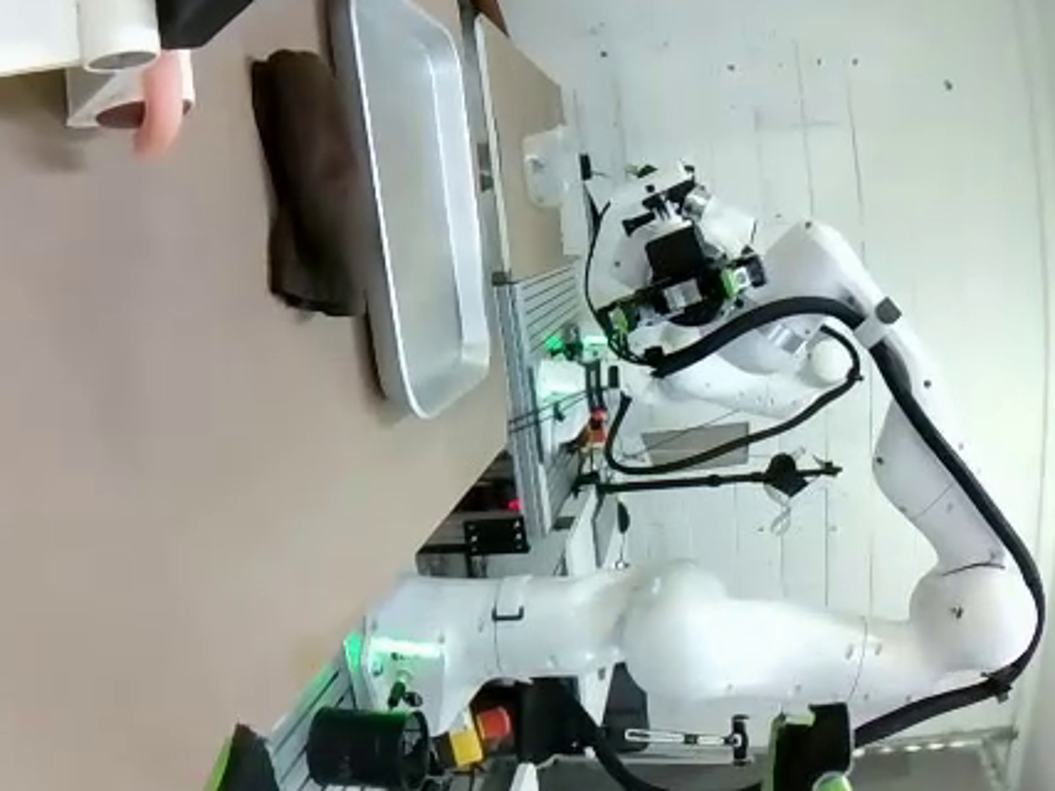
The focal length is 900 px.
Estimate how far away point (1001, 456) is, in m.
3.308
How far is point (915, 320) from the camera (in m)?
3.333
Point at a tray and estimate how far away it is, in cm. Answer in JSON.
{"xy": [396, 58], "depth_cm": 75.3}
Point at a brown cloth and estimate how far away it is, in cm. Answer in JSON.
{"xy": [319, 231], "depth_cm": 53.0}
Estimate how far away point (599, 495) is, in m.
2.606
